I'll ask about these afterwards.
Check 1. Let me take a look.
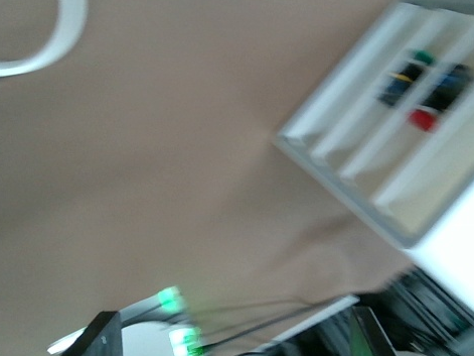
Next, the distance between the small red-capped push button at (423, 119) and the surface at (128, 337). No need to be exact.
54 centimetres
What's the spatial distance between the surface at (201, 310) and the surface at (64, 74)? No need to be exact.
44 centimetres
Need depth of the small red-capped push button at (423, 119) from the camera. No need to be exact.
42 centimetres
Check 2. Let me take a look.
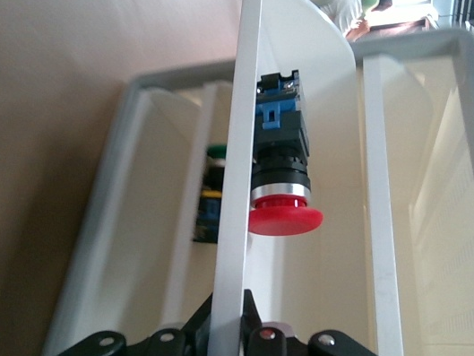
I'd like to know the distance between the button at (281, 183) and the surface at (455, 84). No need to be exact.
17 centimetres
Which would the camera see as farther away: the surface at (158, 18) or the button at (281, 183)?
the surface at (158, 18)
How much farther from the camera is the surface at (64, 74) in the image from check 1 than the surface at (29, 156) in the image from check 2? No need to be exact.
21 centimetres
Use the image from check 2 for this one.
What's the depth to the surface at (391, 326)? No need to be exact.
18 centimetres
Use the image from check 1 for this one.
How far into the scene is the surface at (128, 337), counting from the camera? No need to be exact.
63 centimetres
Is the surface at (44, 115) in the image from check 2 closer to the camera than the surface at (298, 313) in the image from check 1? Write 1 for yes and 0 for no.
1
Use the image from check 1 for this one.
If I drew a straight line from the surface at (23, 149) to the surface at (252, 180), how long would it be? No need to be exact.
30 centimetres
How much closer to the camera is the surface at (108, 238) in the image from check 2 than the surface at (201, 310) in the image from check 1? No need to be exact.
42 centimetres
